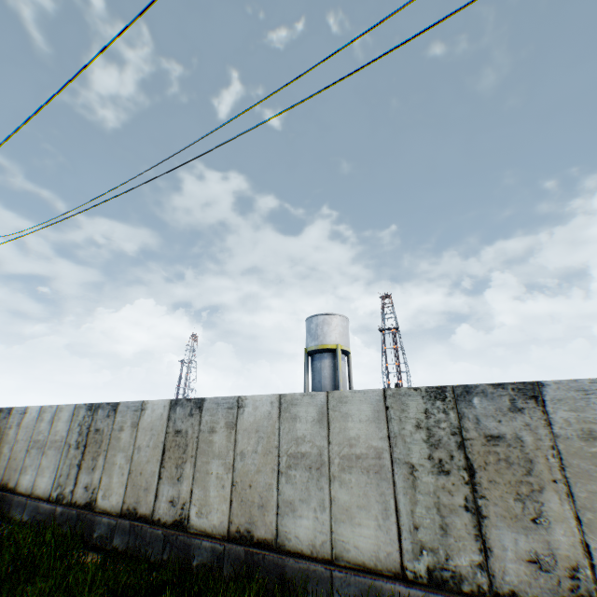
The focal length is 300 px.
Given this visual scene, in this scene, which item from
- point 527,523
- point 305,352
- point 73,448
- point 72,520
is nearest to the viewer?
point 527,523

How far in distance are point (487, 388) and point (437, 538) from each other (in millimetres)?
2532

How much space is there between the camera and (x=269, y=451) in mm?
6633

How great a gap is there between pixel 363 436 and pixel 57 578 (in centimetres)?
639

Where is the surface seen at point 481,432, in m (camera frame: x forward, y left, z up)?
(4.97, -3.05, -2.23)

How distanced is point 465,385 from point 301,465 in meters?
3.59

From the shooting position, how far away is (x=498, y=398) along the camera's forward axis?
16.5 feet

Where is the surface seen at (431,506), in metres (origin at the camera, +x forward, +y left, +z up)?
(4.94, -2.20, -3.45)

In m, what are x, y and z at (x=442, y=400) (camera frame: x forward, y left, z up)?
(5.40, -2.61, -1.85)

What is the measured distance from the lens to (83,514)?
8609 millimetres

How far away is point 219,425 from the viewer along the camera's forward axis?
7500 mm

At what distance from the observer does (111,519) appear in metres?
8.05

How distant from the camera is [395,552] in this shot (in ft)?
16.3

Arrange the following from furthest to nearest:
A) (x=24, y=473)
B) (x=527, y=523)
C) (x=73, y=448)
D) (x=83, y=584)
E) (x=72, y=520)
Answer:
(x=24, y=473) → (x=73, y=448) → (x=72, y=520) → (x=83, y=584) → (x=527, y=523)

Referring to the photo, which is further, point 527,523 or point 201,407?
point 201,407

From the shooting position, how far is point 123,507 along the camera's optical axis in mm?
8039

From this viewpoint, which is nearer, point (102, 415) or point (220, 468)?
point (220, 468)

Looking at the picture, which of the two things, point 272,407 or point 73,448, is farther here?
point 73,448

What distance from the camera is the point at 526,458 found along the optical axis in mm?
4602

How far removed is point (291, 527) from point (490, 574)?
3331 mm

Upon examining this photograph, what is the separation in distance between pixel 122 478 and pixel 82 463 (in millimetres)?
2164

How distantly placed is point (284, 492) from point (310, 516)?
2.24ft

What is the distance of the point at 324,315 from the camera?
27266 millimetres
